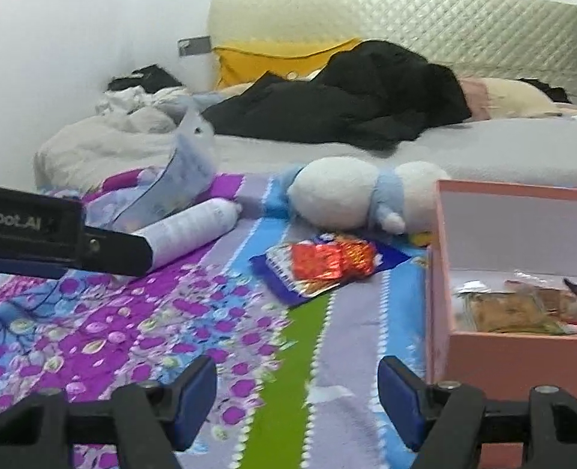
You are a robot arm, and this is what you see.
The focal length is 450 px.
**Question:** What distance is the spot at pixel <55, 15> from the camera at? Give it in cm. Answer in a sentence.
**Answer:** Seen from the camera, the spot at pixel <55, 15> lies at a depth of 147.3 cm.

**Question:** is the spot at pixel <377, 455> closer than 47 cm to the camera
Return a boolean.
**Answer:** true

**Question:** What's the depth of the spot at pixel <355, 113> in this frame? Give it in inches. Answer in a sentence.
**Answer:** Measured from the camera, the spot at pixel <355, 113> is 36.6 in away.

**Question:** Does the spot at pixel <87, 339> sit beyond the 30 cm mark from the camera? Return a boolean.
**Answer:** true

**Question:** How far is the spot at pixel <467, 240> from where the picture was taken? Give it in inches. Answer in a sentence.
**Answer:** The spot at pixel <467, 240> appears at a camera distance of 20.2 in.

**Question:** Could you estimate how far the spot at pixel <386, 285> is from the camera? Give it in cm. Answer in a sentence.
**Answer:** The camera is separated from the spot at pixel <386, 285> by 50.1 cm.

